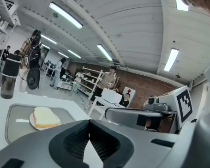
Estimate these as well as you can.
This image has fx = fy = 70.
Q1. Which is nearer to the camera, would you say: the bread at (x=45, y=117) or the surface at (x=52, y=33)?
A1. The bread at (x=45, y=117) is nearer.

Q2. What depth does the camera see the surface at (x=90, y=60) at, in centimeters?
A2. 521.4 cm, roughly.

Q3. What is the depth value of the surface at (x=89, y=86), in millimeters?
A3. The depth is 4762 mm.

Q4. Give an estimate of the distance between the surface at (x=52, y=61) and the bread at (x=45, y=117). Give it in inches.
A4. Around 241.7 in.

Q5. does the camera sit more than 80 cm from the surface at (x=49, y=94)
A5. Yep.

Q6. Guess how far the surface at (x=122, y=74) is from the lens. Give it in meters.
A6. I'd say 4.379 m.

